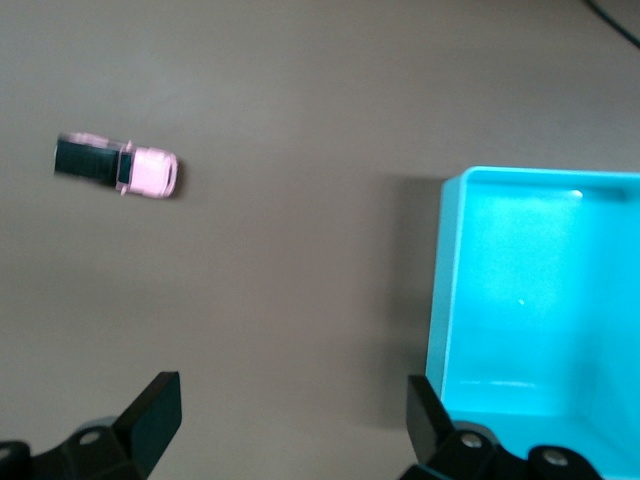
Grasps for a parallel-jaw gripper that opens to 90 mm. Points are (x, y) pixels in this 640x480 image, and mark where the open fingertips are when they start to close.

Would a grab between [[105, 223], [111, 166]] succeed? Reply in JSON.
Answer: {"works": false, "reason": "finger_hits_object"}

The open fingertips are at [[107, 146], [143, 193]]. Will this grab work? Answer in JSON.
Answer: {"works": false, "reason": "finger_hits_object"}

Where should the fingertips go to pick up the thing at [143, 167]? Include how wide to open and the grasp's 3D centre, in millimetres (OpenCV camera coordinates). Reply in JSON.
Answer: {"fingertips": [[122, 199], [128, 141]], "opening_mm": 69, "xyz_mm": [-235, -85, 459]}

